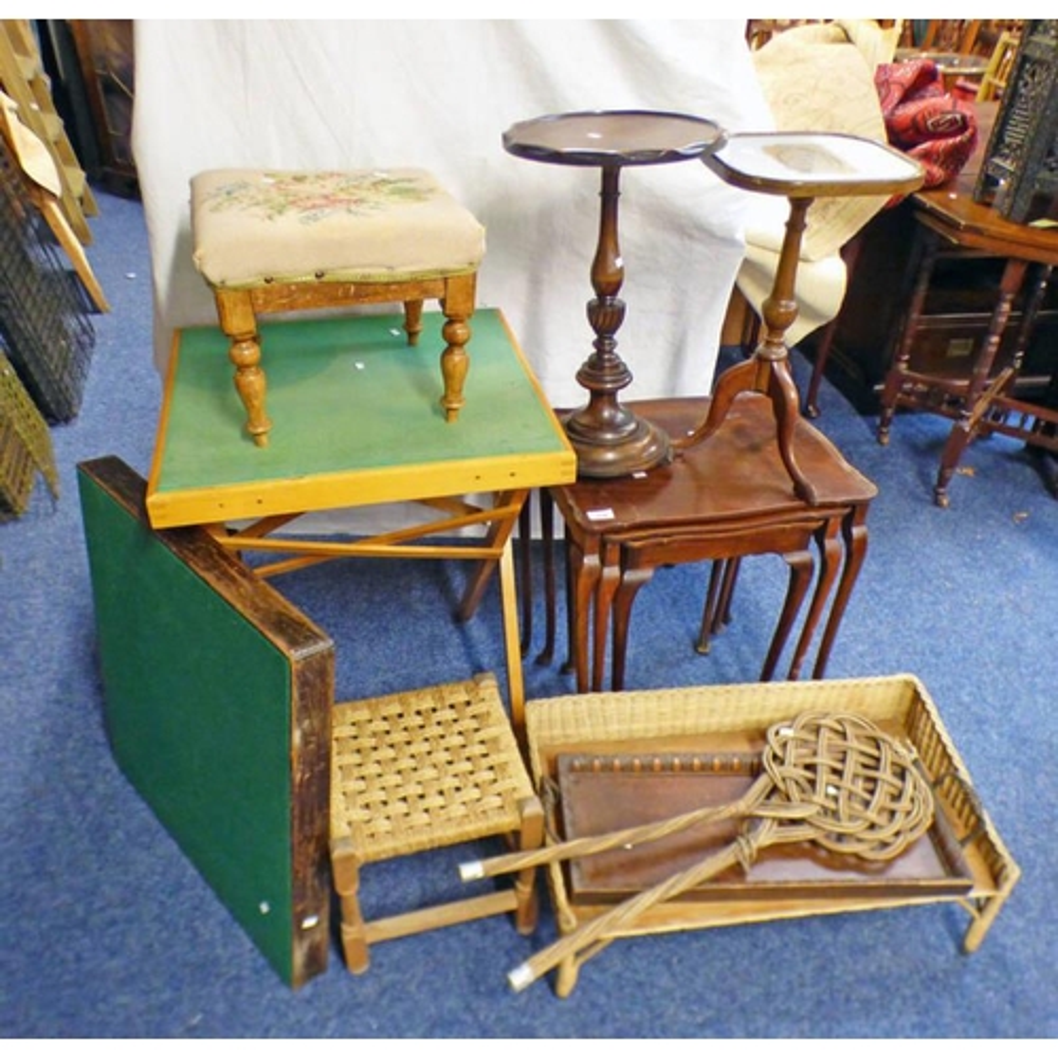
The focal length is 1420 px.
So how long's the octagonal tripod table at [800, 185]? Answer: 48 cm.
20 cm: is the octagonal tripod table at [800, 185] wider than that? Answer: Yep.
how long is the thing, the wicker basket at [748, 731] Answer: 69 cm.
